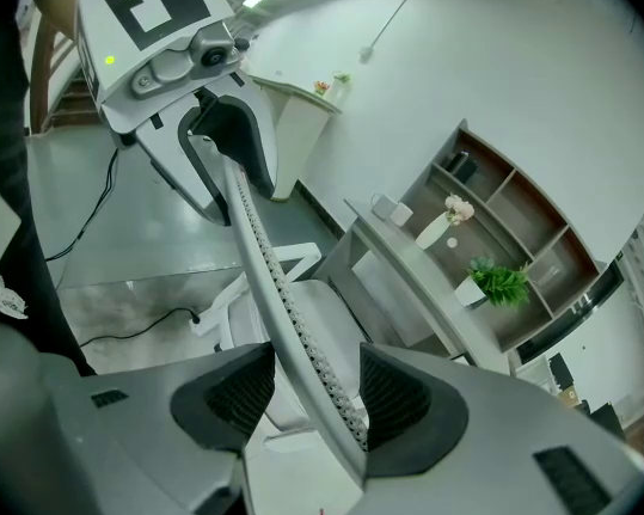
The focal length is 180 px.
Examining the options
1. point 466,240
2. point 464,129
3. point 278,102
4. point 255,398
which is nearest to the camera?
point 255,398

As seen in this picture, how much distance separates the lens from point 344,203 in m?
1.309

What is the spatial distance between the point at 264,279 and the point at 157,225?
37.14 inches

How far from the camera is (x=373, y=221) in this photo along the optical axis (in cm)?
69.9

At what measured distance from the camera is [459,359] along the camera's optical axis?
18.55 inches

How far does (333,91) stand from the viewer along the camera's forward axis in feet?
3.737

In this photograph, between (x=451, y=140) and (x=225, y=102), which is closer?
(x=225, y=102)

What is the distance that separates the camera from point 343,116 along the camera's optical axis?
3.916 feet

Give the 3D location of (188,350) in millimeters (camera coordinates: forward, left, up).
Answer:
(634, 592, -415)

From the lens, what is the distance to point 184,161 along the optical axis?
0.097 meters

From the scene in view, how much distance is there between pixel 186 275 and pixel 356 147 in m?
1.286

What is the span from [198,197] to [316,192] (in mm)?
1471

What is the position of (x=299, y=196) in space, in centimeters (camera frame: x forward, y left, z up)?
(154.7, 20.1, 54.3)

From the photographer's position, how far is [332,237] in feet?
4.483

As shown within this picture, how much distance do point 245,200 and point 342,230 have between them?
1.222 metres

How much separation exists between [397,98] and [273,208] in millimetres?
1133

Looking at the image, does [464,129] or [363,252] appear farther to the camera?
[363,252]

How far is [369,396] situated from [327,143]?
1606 mm

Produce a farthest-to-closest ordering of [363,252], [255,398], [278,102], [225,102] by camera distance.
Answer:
1. [278,102]
2. [363,252]
3. [225,102]
4. [255,398]

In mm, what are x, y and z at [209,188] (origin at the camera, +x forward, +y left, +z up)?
(113, 81, 50)

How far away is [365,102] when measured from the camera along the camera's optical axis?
3.450 feet

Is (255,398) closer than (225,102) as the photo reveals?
Yes

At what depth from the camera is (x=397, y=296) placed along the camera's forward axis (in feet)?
3.345
